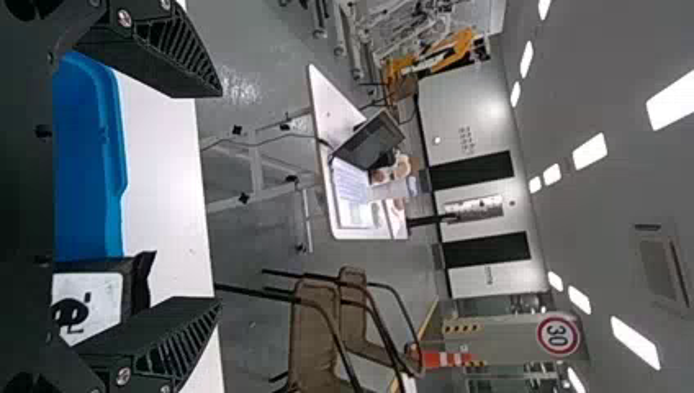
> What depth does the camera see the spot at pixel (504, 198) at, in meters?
8.49
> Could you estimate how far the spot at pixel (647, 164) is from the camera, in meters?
3.34
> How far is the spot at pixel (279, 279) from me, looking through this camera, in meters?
2.04
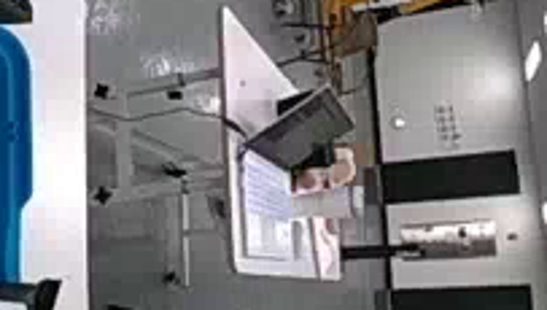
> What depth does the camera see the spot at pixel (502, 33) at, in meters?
8.13
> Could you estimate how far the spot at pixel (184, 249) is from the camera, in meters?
2.41
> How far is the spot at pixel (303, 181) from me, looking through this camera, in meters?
1.74
